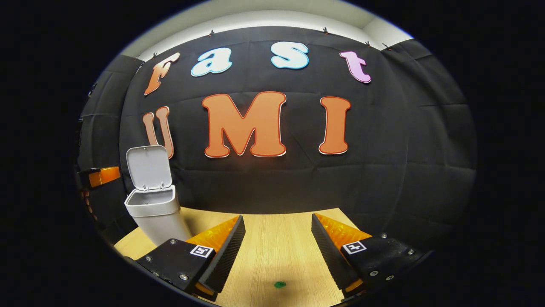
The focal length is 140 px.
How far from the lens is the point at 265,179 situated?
1.967ft

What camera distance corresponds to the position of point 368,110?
566mm

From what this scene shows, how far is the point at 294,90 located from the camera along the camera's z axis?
521 millimetres

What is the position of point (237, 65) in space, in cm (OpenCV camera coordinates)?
(-16.3, -47.9, 47.1)

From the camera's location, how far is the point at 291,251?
384mm

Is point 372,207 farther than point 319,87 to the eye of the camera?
Yes

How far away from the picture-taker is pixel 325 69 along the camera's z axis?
0.506 m

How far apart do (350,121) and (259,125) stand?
444 millimetres

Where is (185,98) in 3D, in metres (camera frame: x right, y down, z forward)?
(-0.415, -0.316, 0.486)

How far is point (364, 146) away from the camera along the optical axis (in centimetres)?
60.7

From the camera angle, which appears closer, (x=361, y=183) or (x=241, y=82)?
(x=241, y=82)

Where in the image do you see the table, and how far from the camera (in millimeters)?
[277, 251], 386 millimeters

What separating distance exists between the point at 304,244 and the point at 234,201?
39.5 cm

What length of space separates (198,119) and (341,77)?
73.2cm

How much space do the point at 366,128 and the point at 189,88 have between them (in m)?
0.919

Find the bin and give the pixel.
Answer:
(156, 210)

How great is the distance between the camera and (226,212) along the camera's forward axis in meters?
0.658

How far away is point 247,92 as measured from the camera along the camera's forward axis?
50.5cm
